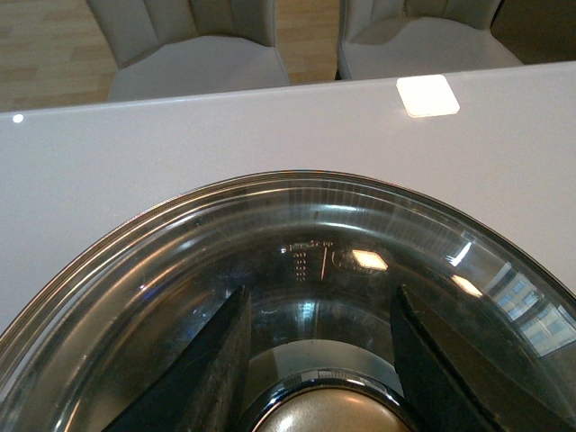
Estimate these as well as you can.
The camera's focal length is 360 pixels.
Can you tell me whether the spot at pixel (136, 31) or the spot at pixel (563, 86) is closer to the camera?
The spot at pixel (563, 86).
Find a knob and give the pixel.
(319, 418)
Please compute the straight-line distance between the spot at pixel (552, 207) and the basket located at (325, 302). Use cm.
No basket in view.
